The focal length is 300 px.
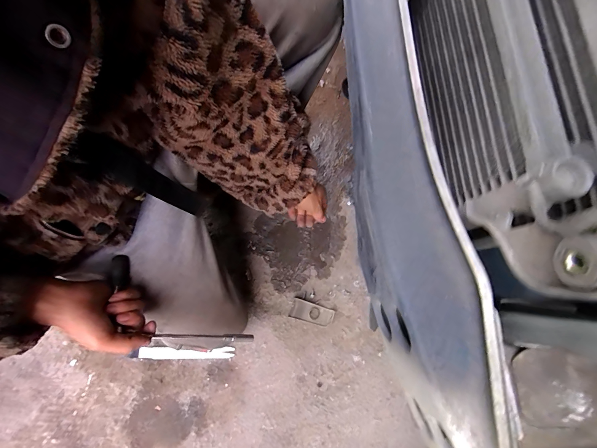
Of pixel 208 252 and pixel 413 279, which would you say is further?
pixel 208 252

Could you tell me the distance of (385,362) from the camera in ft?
2.21

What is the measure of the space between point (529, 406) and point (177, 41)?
34.6 cm

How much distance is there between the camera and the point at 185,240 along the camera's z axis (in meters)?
0.49

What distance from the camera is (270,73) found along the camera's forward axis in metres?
0.32

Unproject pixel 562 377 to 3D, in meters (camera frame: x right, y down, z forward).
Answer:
(0.168, 0.097, 0.188)

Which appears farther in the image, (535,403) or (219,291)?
(219,291)

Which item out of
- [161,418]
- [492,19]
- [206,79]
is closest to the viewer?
[492,19]

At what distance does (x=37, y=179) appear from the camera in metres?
0.19

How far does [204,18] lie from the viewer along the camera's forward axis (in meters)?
0.23

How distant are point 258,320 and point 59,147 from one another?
58.6 cm

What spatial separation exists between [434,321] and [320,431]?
0.60m

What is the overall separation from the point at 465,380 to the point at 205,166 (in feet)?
1.20

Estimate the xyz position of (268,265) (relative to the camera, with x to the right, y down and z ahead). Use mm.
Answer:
(-73, 102, 736)

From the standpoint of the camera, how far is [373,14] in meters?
0.25

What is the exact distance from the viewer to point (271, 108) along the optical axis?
1.154 ft

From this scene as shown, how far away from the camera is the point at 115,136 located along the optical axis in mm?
348

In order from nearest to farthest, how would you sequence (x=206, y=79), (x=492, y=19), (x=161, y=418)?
(x=492, y=19)
(x=206, y=79)
(x=161, y=418)

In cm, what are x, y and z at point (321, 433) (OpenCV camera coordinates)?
(5.1, 45.6, 64.6)

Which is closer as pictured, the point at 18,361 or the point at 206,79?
the point at 206,79

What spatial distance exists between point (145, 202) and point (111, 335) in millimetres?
189

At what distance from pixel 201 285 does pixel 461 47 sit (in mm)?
483

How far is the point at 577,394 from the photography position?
18.3 centimetres
